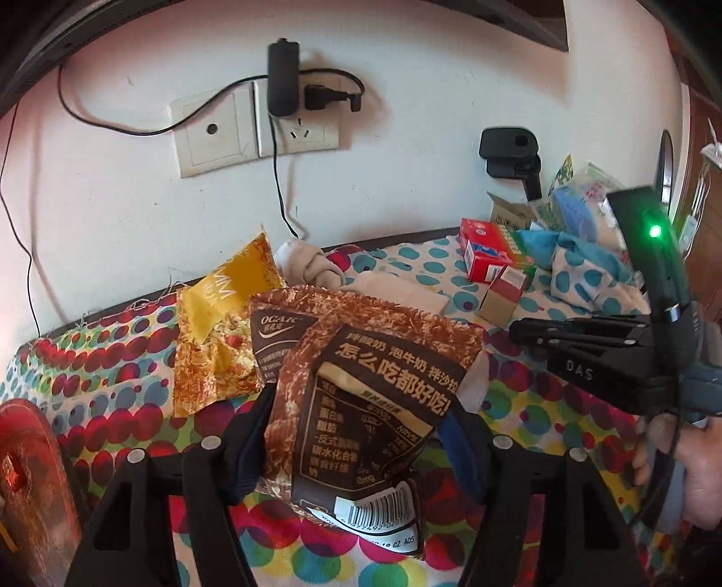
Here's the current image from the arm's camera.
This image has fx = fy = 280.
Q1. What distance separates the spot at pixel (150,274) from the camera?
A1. 262 millimeters.

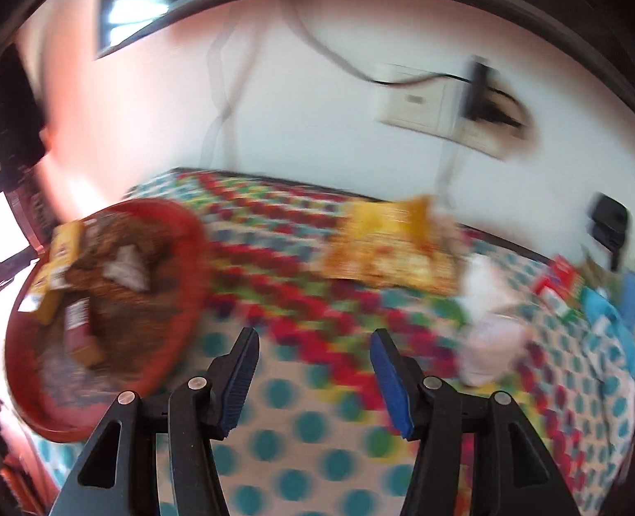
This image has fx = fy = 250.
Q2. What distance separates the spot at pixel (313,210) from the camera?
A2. 339 millimeters.

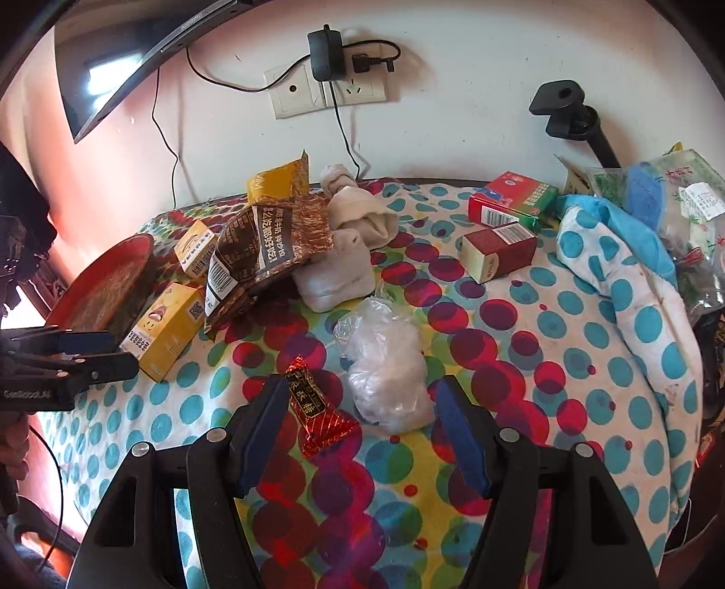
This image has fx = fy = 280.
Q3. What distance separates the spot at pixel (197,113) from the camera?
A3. 342 millimeters.

